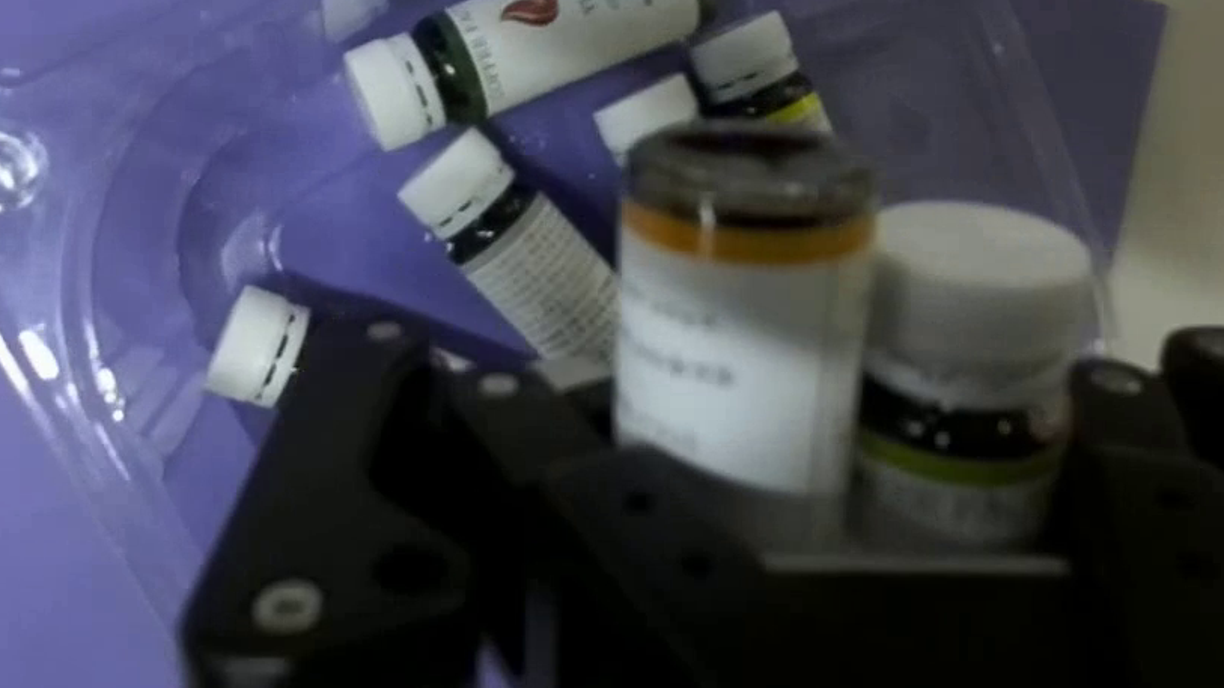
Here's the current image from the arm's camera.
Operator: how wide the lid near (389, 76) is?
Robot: about 0.6 inches
